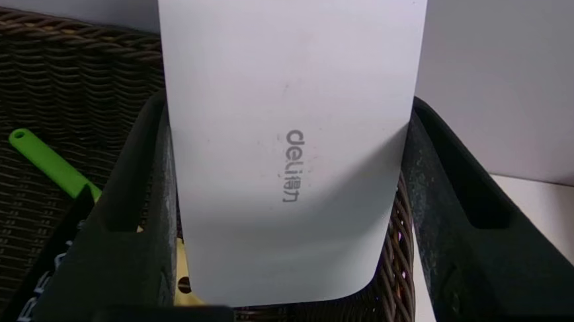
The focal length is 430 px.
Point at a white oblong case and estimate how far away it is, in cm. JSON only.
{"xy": [289, 72], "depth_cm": 11.6}
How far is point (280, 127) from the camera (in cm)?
12.3
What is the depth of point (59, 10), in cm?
23.2
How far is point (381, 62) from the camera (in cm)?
11.7
